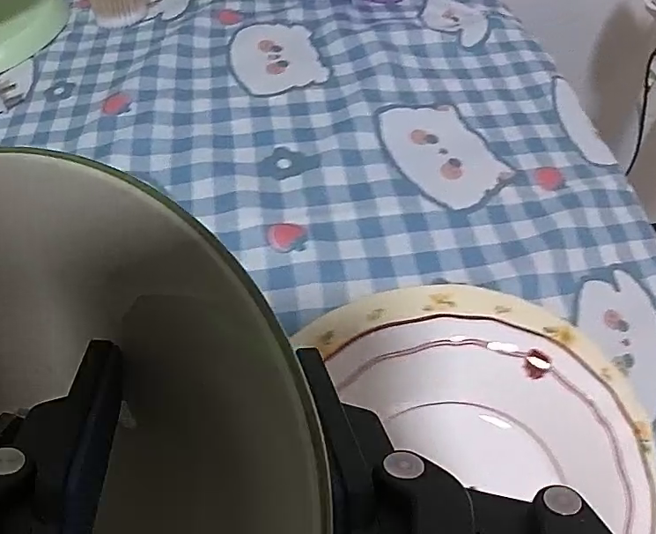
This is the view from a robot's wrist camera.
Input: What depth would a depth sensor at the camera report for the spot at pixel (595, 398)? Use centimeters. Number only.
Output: 22.2
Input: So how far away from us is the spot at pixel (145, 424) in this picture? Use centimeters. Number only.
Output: 11.7
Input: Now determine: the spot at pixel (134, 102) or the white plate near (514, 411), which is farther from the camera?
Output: spot at pixel (134, 102)
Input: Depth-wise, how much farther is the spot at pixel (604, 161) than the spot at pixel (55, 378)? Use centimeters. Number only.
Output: 25.6
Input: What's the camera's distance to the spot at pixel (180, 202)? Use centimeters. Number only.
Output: 33.9
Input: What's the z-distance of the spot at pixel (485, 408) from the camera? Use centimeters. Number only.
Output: 23.8
